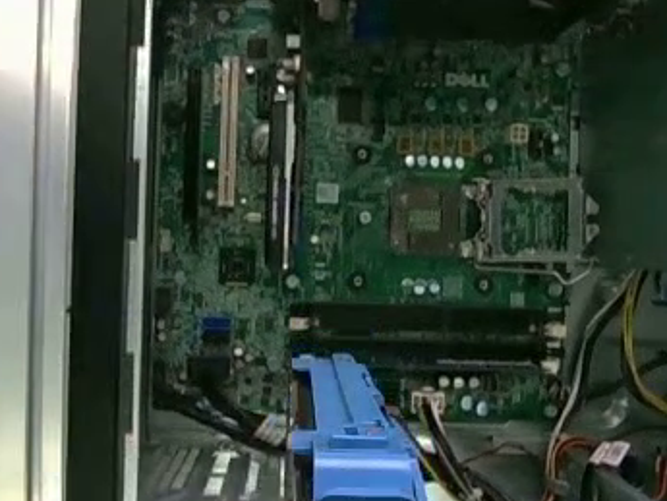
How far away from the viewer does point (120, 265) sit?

0.294 meters.

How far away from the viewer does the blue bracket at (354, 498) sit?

0.127 meters.

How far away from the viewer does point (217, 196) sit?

0.443 meters.

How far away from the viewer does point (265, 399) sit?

0.449 meters.

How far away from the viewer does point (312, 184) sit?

0.456 meters.

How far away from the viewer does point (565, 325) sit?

0.446 meters.

